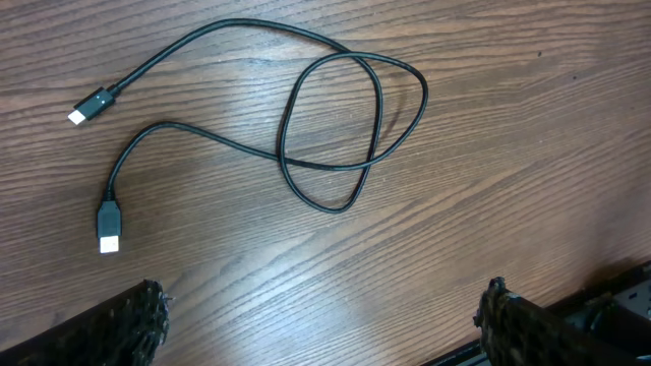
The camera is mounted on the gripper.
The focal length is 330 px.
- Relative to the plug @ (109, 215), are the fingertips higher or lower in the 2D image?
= lower
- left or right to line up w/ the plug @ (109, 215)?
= left
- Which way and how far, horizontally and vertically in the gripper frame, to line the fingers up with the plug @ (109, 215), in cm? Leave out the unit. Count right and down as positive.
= [-15.9, 5.5]
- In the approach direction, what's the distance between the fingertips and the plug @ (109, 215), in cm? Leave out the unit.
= 13.5
